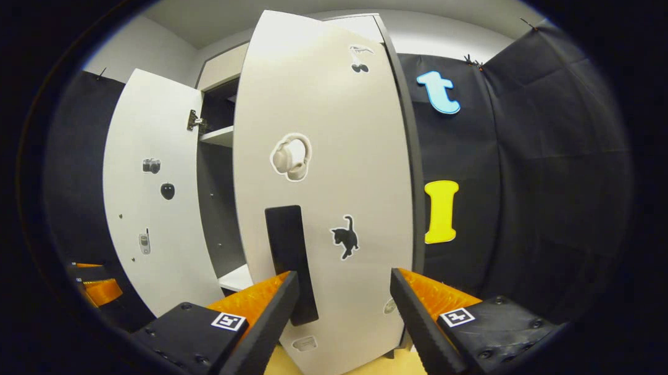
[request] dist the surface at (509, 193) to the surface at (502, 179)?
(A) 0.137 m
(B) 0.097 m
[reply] B
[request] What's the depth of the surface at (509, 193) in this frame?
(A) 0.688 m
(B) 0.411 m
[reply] A
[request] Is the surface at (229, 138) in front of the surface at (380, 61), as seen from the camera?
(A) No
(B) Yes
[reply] A
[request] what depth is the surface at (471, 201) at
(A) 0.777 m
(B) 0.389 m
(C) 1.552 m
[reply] A
